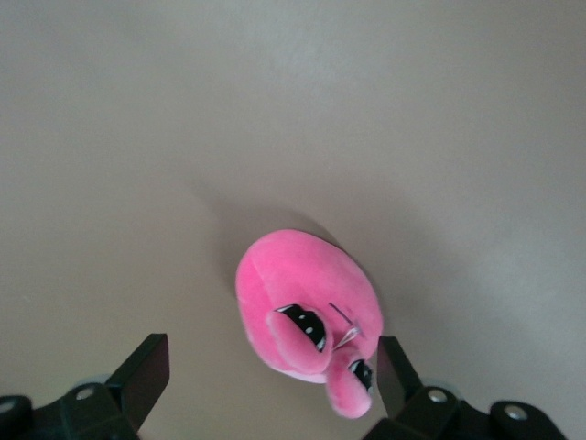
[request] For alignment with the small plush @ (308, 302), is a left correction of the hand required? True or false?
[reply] false
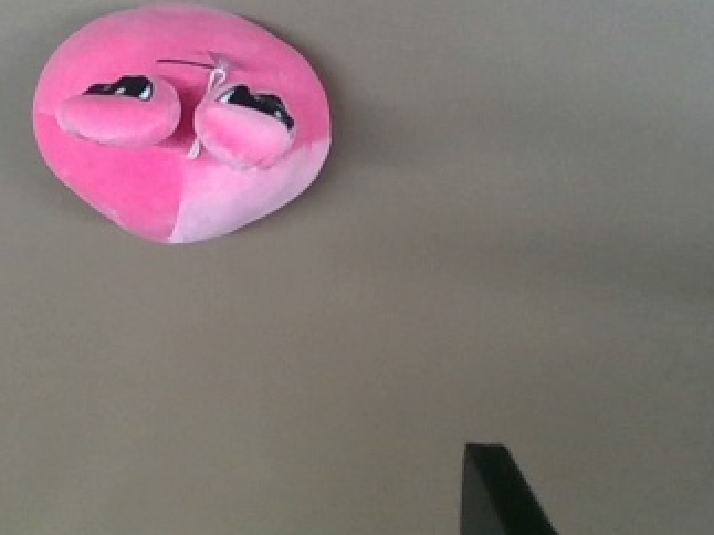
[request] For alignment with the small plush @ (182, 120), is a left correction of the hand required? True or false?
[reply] true
